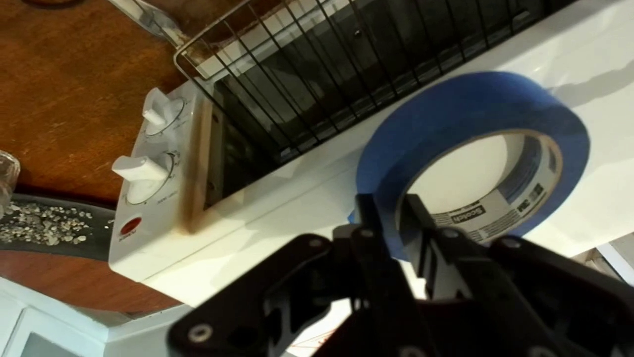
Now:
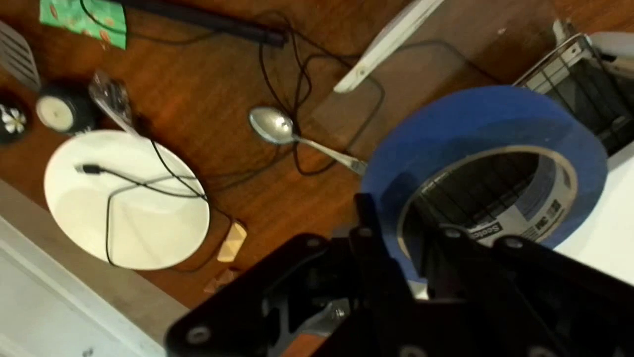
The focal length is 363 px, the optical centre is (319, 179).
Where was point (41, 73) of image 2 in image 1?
out of view
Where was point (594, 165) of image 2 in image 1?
moved
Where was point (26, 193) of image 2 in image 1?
out of view
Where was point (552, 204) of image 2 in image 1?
moved
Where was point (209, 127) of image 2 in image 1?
out of view
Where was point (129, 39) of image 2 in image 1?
out of view
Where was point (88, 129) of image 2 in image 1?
out of view
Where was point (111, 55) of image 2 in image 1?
out of view
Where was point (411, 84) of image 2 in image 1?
out of view
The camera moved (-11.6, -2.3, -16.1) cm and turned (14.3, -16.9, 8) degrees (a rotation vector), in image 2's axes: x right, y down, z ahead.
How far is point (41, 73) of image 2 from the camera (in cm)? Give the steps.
Match in image 1: out of view, so can't triangulate
Estimated depth: about 45.5 cm
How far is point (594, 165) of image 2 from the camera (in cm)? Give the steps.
Match in image 1: it moved, so can't triangulate
Estimated depth: about 15.0 cm
